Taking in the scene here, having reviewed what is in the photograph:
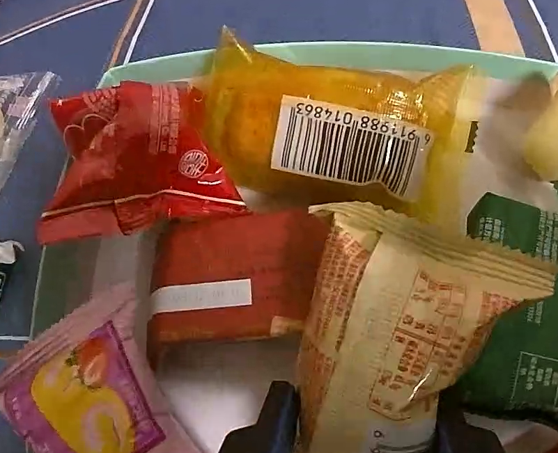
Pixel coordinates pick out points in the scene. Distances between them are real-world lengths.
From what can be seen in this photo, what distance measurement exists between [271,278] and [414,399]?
6.0 centimetres

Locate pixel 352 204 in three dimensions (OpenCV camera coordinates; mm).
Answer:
(18, -6, 107)

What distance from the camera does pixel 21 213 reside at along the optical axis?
0.194 metres

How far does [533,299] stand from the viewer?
9.0 centimetres

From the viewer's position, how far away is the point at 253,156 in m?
0.140

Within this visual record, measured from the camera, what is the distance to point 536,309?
0.113 m

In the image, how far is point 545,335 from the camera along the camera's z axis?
0.360ft

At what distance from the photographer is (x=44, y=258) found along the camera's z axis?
145mm

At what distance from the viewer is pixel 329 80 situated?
5.20 inches

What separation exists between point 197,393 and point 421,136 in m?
0.117

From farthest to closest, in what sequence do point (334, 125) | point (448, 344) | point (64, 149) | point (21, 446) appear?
point (64, 149) → point (21, 446) → point (334, 125) → point (448, 344)

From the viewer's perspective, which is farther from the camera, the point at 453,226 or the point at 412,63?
the point at 412,63

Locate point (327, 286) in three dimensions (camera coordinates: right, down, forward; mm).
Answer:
(12, 14, 101)

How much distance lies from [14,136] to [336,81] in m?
0.179

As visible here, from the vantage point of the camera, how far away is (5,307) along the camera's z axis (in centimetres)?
17.5

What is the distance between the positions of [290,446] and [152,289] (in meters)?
0.069

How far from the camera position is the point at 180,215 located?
0.139 metres

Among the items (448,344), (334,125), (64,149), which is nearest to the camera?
(448,344)

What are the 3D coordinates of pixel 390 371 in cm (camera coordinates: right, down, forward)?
(2.4, 3.1, 8.7)

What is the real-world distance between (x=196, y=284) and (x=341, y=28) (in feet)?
0.511

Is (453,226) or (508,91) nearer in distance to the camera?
(453,226)

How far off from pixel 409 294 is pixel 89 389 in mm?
90

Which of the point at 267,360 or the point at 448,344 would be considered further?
the point at 267,360
